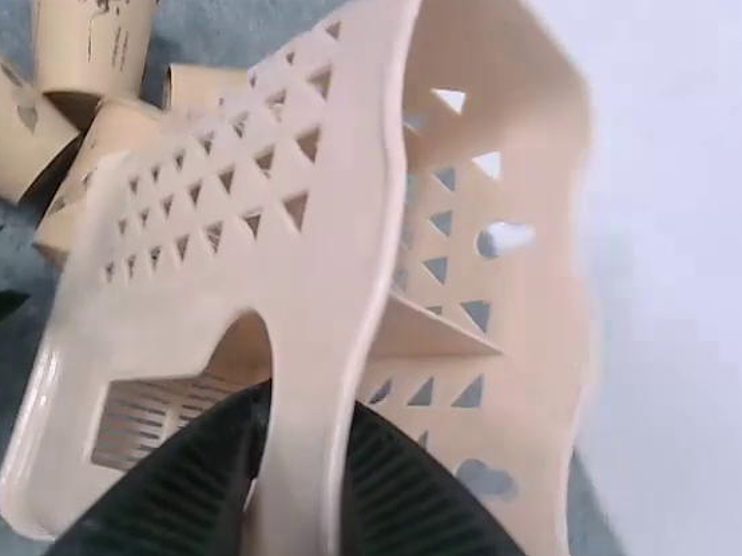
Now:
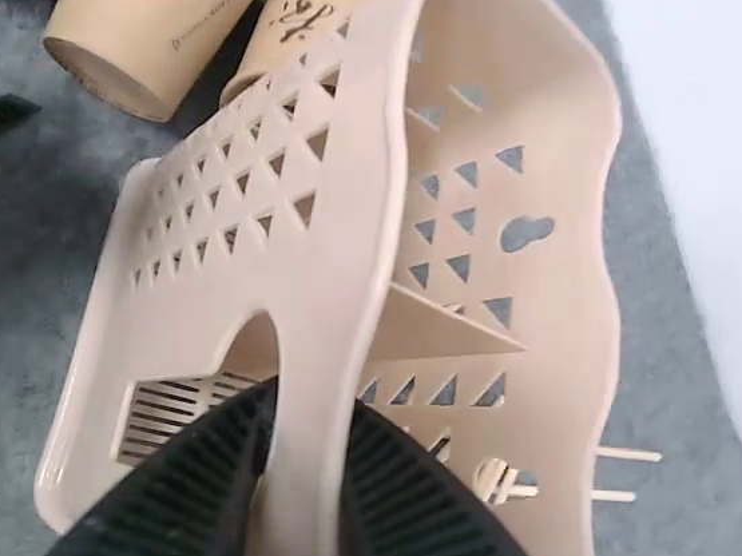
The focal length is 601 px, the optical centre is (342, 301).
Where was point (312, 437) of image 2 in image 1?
moved
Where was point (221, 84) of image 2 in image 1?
hidden
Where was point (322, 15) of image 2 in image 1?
hidden
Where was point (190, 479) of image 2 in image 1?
on the gripper
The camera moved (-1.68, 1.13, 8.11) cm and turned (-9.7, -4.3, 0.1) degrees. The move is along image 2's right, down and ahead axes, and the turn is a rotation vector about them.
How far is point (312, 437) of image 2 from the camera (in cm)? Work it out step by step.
In image 1: it moved, so can't triangulate
Depth by eye ≈ 10.9 cm
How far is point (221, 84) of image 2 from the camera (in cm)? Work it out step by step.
In image 1: hidden, so can't triangulate
Depth by eye ≈ 29.5 cm
